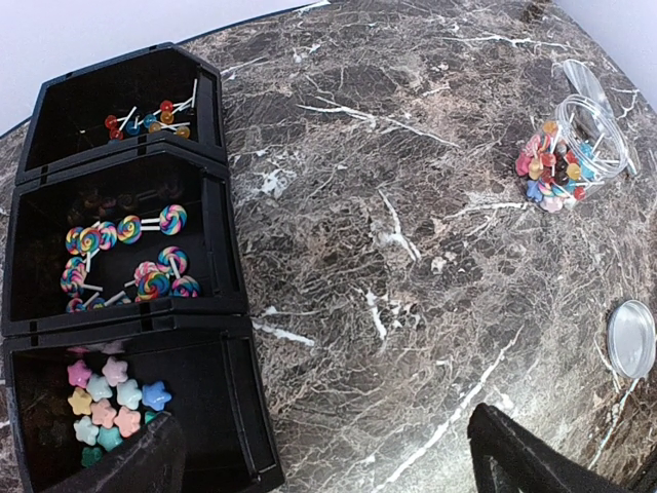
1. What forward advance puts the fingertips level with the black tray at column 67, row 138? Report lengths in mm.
249 millimeters
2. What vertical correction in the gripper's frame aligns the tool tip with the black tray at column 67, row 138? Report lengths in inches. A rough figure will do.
Up by 3 inches
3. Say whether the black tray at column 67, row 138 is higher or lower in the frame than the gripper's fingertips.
Higher
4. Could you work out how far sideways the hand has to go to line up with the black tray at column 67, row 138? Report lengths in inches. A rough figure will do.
Left by 11 inches
